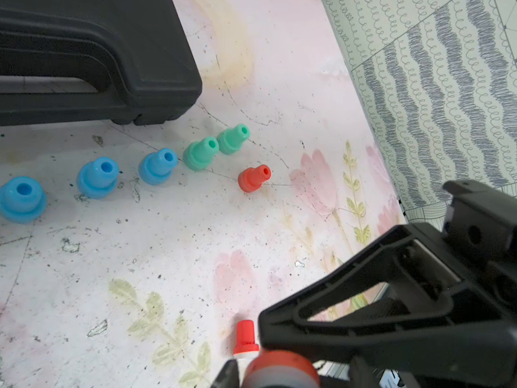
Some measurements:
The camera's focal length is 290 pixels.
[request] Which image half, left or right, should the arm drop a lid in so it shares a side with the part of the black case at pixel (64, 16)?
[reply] left
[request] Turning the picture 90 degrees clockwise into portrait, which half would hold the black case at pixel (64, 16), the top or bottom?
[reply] top
